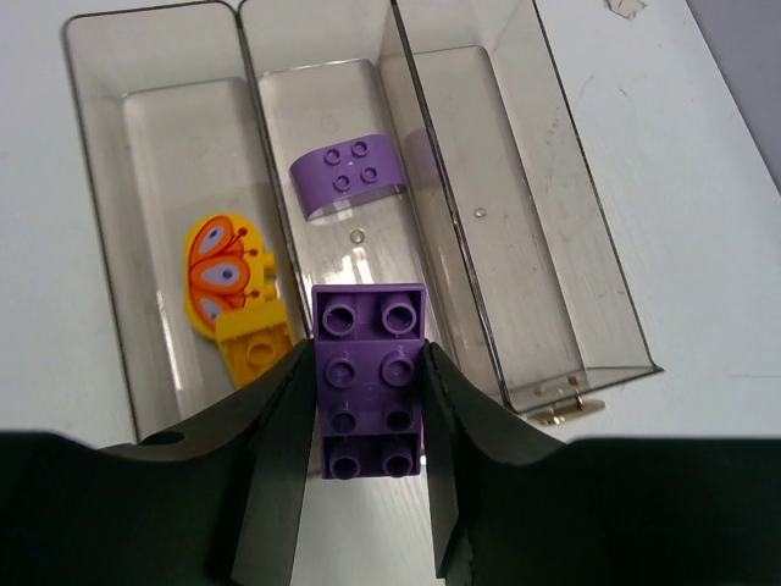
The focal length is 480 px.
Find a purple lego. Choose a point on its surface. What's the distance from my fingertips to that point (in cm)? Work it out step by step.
Where the fingertips would meet: at (370, 353), depth: about 14.9 cm
Purple lego: at (370, 341), depth: about 13.8 cm
Forward = object depth - fingertip depth = 13.8 - 14.9 = -1.1 cm
Right of the fingertips: about 0.0 cm
Down from the fingertips: about -0.5 cm
Straight-line distance = sqrt(forward^2 + right^2 + down^2) = sqrt((-1.1)^2 + 0.0^2 + (-0.5)^2) = 1.2 cm
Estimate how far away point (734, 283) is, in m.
0.319
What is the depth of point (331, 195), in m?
0.263
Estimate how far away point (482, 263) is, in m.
0.293
